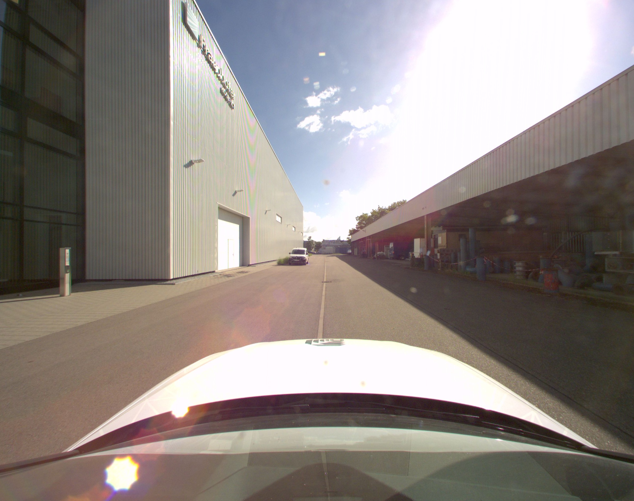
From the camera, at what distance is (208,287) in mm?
9430

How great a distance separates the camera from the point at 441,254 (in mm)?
15295

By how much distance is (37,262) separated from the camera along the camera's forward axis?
35.0ft

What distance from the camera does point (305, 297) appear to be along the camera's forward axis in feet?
25.9

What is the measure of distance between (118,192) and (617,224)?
2040 centimetres

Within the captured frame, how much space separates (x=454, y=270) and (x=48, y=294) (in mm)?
17500

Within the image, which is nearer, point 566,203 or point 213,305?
point 213,305

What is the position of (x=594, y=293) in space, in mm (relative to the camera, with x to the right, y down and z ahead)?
(7658, 1218, 6641)

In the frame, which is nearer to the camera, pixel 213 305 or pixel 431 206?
pixel 213 305

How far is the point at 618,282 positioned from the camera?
705 centimetres

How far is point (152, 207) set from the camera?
1055cm

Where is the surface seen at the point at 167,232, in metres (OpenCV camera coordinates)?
(-6.83, -0.74, 10.54)

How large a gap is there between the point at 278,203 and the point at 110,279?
25594mm

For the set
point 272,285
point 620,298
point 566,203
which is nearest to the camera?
point 620,298

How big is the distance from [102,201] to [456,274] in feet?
56.9

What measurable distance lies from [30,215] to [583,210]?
3604cm

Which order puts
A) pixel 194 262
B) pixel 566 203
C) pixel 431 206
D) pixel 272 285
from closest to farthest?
pixel 272 285 < pixel 194 262 < pixel 431 206 < pixel 566 203

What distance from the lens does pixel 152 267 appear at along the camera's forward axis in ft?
34.6

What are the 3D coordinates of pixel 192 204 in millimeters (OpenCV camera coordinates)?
(-6688, -2308, 12317)

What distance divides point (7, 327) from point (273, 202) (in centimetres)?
2734

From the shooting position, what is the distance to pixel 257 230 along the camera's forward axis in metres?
24.0

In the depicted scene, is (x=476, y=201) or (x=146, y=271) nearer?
(x=146, y=271)

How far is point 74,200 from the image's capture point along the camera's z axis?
34.4ft
